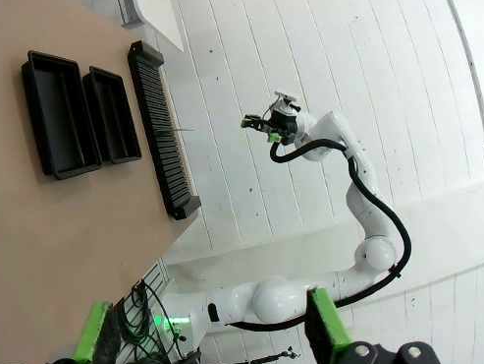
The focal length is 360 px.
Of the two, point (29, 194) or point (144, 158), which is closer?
point (29, 194)

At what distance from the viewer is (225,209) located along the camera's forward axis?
6.933 ft

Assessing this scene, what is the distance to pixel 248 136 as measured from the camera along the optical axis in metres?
2.055

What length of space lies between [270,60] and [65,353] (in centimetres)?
191.8

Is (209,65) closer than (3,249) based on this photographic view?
No

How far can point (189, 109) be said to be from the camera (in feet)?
6.846

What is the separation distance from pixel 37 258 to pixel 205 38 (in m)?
1.898

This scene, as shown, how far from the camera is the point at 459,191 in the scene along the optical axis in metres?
1.862

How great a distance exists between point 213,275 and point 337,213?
2.741 feet

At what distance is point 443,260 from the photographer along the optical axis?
1905 millimetres

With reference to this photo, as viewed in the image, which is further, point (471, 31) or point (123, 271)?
point (471, 31)

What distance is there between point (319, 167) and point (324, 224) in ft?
1.098

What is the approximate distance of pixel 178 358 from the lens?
3.267ft

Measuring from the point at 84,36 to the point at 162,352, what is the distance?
83.3cm

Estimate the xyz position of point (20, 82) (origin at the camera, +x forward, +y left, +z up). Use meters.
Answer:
(0.418, 0.310, 0.143)

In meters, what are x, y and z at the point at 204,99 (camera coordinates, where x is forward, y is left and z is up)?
(2.069, 0.225, 0.489)

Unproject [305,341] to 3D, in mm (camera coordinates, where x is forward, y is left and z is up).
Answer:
(2088, -411, -1014)

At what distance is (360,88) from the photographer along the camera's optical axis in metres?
1.959

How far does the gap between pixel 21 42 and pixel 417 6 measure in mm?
2205

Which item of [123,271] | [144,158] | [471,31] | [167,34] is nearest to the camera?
[123,271]

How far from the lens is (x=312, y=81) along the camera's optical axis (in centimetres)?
198.6

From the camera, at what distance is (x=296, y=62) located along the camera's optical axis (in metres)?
1.984

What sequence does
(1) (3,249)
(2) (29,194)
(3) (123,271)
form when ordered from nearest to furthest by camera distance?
(1) (3,249) < (2) (29,194) < (3) (123,271)
